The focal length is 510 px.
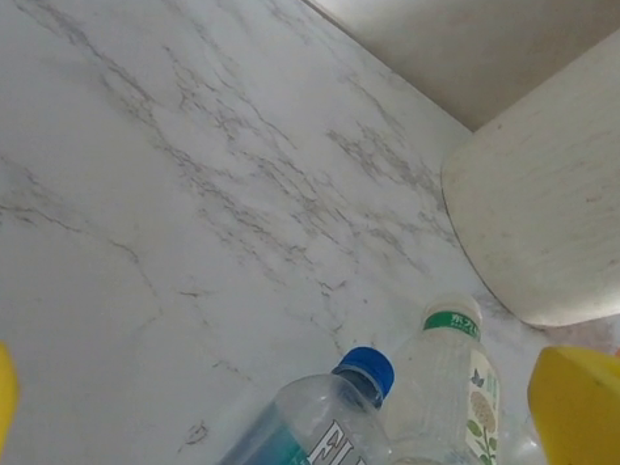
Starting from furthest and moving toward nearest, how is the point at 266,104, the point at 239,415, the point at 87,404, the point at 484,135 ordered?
the point at 484,135 → the point at 266,104 → the point at 239,415 → the point at 87,404

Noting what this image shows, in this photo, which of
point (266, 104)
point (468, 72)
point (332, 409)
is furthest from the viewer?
point (468, 72)

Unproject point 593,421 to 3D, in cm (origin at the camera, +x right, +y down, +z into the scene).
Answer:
(4.4, 2.9, 8.5)

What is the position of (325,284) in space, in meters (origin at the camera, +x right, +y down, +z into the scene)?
(0.010, 0.035, 0.352)

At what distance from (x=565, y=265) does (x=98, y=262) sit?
384 mm

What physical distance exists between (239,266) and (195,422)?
9.4 cm

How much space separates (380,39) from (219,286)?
1.278 ft

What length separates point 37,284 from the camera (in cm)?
22.1

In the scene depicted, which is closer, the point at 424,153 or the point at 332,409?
the point at 332,409

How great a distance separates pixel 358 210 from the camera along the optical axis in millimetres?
418

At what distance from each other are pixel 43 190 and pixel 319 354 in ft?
0.60

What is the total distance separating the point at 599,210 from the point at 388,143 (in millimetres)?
185

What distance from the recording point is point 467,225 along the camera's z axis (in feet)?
1.65

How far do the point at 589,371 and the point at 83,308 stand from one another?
209mm

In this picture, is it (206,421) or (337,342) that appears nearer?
(206,421)

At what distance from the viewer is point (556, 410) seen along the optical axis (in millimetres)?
94

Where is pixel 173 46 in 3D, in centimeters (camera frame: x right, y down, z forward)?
(-9.6, -13.2, 35.1)

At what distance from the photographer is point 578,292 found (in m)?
0.47

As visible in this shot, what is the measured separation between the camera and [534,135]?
1.533ft

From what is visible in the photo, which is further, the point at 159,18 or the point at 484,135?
the point at 484,135

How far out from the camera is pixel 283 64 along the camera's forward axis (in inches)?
17.22

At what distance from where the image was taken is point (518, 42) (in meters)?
0.57

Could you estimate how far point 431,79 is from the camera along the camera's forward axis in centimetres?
61.1
